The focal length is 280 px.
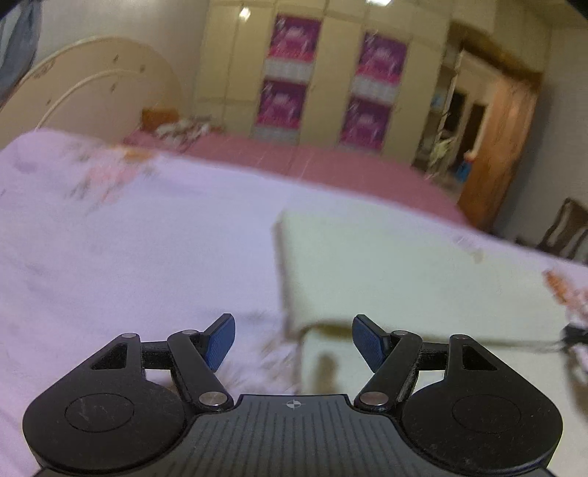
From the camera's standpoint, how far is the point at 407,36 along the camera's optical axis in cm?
161.5

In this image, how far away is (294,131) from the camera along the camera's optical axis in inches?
88.01

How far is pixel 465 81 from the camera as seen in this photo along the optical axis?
12.645 feet

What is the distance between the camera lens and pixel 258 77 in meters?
1.957

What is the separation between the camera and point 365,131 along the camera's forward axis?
2.196 m

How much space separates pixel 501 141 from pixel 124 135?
3493mm

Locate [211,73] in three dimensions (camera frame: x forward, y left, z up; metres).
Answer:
(1.926, 0.713, 1.587)

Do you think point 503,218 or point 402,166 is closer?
point 402,166

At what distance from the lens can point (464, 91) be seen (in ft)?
13.444

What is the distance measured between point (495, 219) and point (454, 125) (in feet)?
11.243

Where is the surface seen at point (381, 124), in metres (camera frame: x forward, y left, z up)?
(2.149, -0.777, 1.160)

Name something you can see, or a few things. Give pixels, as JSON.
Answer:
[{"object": "lilac floral bedsheet", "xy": [147, 257]}, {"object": "small cream-yellow knitted garment", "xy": [404, 279]}]

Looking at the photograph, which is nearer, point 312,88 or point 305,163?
point 305,163

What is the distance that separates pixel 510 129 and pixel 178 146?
314.3 cm

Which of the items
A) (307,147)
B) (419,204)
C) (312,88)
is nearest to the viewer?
(419,204)

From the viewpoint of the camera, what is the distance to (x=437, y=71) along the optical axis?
1.773 meters

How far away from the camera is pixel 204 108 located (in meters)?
2.117

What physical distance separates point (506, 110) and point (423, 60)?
130.8cm
